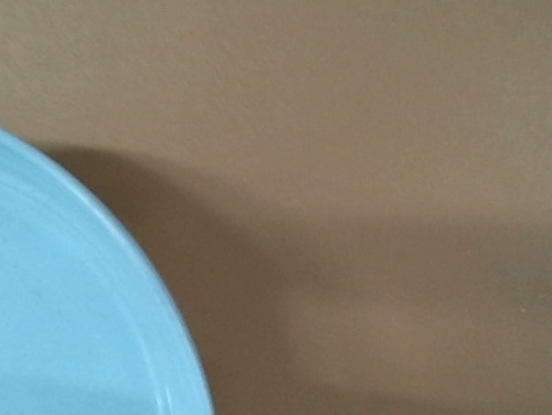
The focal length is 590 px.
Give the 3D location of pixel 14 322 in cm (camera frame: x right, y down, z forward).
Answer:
(-7.3, 3.2, 16.0)

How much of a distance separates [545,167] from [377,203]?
62 millimetres

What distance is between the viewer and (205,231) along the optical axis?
224mm

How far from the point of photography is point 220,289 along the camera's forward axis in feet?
0.742

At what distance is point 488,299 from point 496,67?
85 mm

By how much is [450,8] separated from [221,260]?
0.401 ft

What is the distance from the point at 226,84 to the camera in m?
0.220

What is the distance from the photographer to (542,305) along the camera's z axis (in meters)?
0.225

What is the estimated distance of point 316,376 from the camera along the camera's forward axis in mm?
229

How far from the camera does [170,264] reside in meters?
0.225

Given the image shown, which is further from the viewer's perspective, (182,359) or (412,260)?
(412,260)

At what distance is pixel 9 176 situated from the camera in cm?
15.1

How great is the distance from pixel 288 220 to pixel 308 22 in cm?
7.1

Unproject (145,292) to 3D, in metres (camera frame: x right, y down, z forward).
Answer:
(-0.034, 0.022, 0.153)

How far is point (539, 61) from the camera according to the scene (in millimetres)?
217

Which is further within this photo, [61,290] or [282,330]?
[282,330]

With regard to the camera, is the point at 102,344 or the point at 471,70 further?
the point at 471,70

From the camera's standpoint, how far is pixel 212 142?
0.221m

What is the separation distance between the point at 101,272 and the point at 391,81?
12.5 centimetres

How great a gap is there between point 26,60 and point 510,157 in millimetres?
182

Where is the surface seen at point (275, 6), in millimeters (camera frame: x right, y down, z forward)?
(-1, -71, 217)
